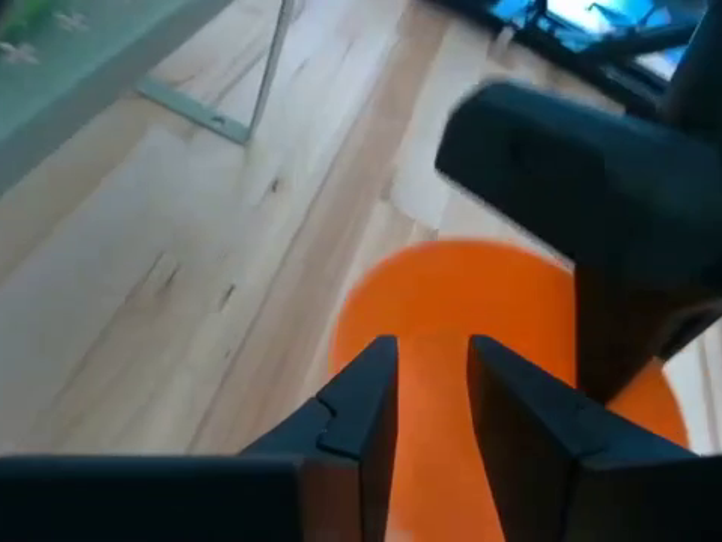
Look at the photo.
* **the spot at [248, 309] observed depth:** 9 inches
* **the spot at [646, 70] observed depth:** 20 inches
* **the spot at [456, 226] observed depth:** 13 inches
* **the spot at [33, 425] observed depth:** 7 inches
